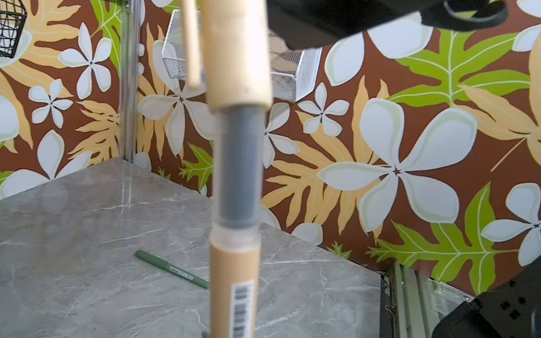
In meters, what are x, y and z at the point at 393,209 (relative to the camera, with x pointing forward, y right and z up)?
(0.648, 0.244, -0.080)

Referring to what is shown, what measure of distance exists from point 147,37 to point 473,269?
2.782 ft

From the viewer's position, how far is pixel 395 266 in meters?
0.666

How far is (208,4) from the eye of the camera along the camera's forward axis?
51 mm

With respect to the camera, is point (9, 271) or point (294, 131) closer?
point (9, 271)

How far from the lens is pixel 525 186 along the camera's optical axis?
570 millimetres

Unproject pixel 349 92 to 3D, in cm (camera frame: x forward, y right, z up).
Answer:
(61.3, 14.5, 13.3)

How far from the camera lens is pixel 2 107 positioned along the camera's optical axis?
1.573 feet

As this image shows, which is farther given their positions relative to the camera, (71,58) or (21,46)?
(71,58)

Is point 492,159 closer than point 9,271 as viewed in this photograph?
No

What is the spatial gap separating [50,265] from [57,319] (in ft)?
0.331

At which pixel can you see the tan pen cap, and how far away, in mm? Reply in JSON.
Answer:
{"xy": [232, 23], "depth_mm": 51}

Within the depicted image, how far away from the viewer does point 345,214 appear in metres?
0.682

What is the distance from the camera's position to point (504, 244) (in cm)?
60.3

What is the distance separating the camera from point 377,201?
65.3cm

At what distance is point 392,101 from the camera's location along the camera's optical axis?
1.953 ft

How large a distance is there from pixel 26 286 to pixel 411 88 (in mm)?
688

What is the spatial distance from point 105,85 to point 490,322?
0.799 meters
